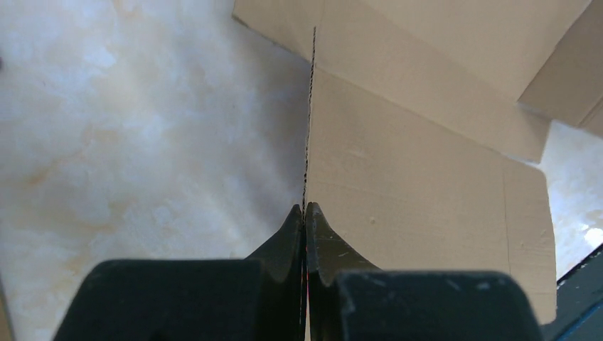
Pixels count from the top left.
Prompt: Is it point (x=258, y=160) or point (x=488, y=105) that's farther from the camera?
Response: Point (x=488, y=105).

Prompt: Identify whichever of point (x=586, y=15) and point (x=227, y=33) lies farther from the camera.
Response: Point (x=586, y=15).

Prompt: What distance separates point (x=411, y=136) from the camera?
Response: About 290 mm.

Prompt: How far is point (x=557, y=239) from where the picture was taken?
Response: About 373 mm.

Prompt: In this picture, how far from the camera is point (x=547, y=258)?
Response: About 335 mm.

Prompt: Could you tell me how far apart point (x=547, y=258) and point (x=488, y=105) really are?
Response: About 183 mm.

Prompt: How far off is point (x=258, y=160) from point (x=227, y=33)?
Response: About 110 mm.

